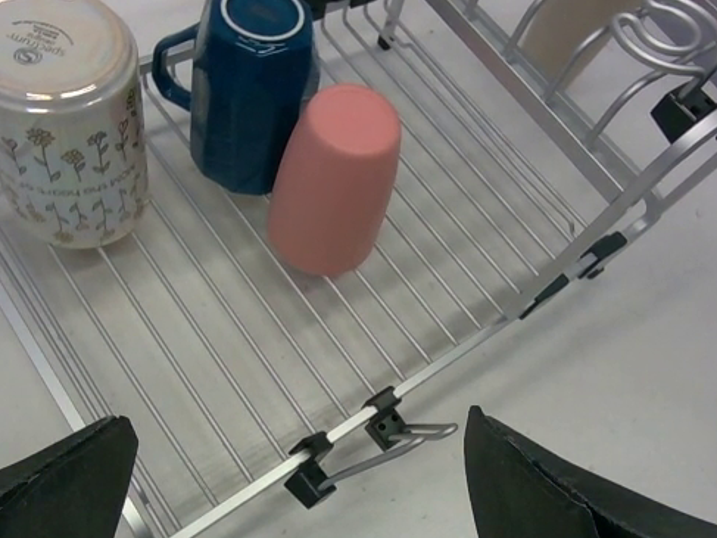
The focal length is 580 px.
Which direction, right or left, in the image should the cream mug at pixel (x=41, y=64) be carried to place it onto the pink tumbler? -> right
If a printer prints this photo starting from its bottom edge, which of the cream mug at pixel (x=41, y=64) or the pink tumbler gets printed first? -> the pink tumbler
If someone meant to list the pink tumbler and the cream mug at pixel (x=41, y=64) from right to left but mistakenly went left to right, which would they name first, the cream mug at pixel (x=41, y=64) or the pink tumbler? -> the cream mug
